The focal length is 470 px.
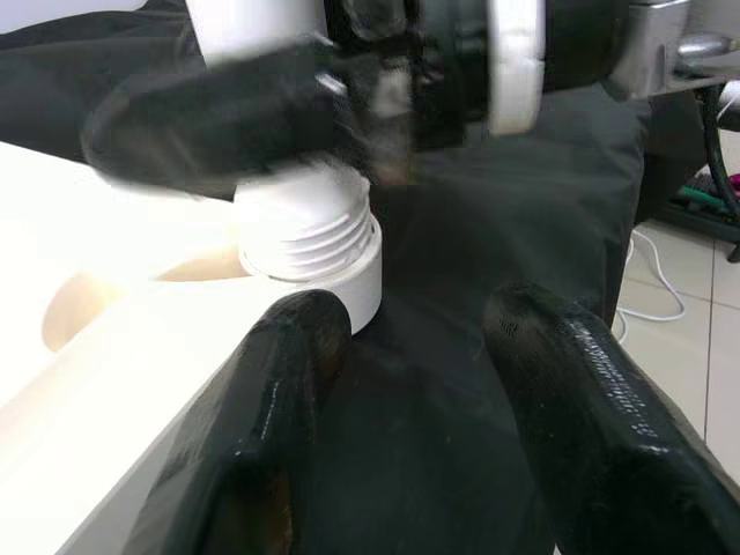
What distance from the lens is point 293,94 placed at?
0.320ft

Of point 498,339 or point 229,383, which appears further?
point 498,339

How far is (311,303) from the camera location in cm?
9.0

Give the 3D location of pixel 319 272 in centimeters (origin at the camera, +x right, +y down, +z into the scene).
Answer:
(-1.9, -0.2, 16.9)

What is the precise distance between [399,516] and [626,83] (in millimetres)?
157

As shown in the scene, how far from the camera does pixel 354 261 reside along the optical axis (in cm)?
17.6

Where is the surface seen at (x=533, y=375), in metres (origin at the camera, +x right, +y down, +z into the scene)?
(0.026, 0.016, 0.078)

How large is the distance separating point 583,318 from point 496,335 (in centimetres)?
2.5

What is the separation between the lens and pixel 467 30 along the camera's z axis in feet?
0.351

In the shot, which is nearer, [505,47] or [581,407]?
[581,407]

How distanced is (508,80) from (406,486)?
14.6cm

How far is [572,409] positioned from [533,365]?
0.014 m

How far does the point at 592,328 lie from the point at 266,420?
0.049 m

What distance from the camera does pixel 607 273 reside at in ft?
0.824

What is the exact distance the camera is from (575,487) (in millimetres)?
64

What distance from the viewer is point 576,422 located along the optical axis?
64 mm

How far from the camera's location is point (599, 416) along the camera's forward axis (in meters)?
0.060

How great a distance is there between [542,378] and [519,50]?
0.249 ft

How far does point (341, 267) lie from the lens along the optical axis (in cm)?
17.2

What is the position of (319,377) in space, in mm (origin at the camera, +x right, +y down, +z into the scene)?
(-9, 17, 81)
